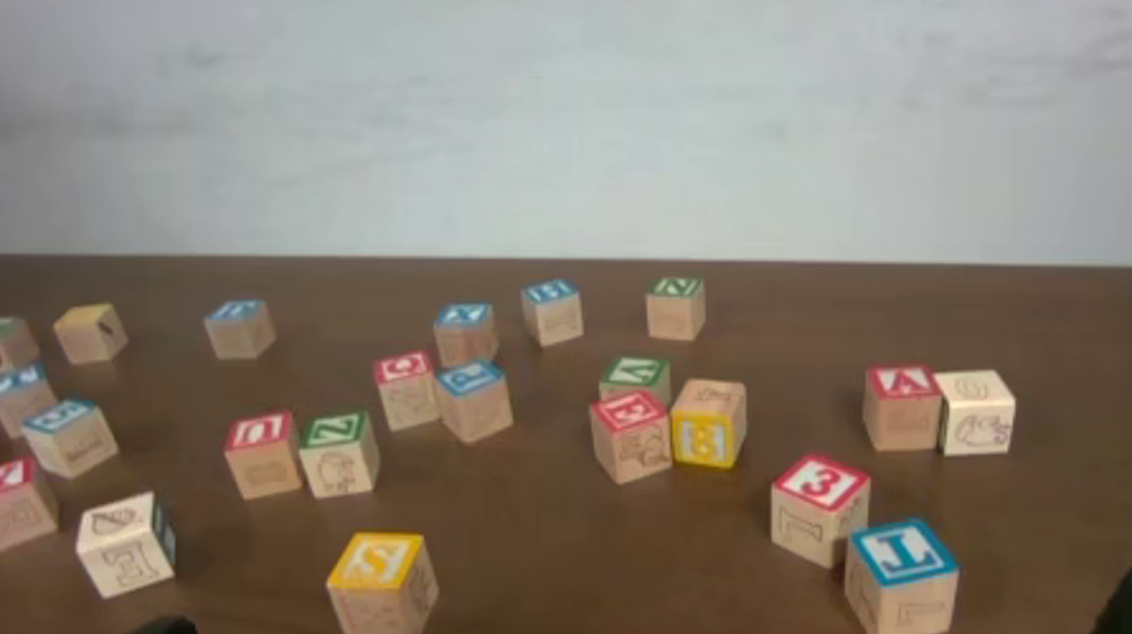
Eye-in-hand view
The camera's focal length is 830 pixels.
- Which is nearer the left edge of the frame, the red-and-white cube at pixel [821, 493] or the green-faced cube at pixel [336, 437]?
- The green-faced cube.
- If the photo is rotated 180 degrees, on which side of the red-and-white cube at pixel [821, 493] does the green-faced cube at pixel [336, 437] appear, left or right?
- Right.
